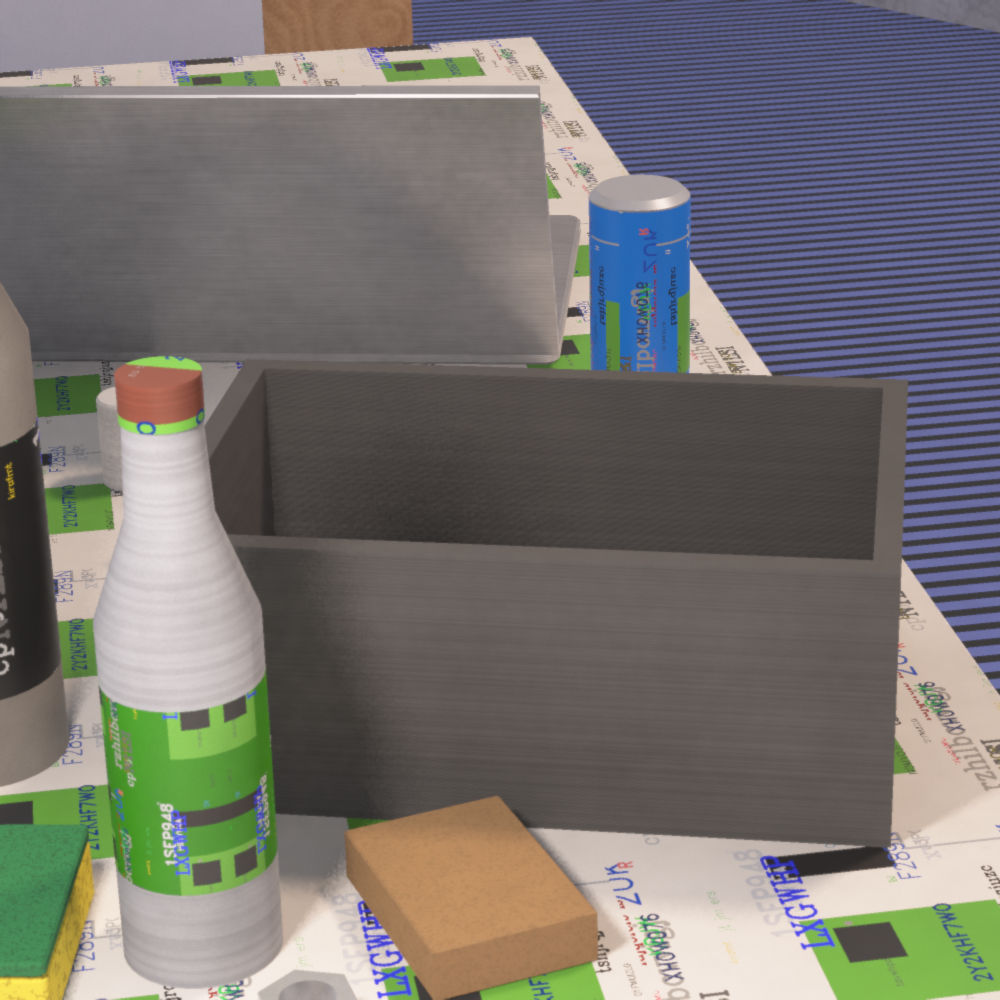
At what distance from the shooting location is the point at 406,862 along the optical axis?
41.44 inches

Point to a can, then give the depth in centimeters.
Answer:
(639, 274), 143.7 centimeters

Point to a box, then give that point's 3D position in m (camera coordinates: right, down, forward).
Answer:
[470,897], at (-0.011, 0.148, 1.029)

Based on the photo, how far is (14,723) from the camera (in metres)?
1.15

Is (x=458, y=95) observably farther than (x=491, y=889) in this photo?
Yes

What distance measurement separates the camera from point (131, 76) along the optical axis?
7.147ft

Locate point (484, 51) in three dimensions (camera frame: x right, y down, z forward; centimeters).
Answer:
(-1.2, -35.9, 222.2)

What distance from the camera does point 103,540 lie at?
1380 mm

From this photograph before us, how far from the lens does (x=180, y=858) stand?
0.99 m

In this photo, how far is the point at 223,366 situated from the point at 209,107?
215 mm

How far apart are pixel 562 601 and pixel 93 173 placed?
0.51 meters

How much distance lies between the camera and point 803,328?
3.52 m

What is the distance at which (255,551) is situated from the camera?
1.08 metres

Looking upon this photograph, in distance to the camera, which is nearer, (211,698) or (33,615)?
(211,698)

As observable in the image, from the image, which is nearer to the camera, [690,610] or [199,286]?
[690,610]

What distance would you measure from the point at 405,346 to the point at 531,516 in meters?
0.33

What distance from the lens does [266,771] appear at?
1.00 metres

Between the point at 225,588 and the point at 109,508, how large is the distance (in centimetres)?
46.0

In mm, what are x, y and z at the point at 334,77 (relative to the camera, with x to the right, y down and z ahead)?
(-129, -329, 2161)
